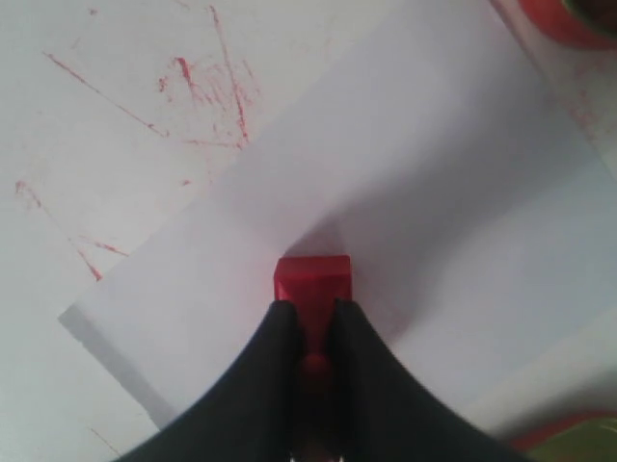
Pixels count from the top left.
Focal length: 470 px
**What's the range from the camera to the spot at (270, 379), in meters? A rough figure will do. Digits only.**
0.08

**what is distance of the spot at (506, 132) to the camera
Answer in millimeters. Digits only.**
134

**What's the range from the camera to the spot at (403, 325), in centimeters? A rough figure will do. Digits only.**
15

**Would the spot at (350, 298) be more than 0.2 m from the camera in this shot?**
no

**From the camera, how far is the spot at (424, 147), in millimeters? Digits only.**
136

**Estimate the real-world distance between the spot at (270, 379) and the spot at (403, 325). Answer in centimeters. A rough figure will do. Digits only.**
8

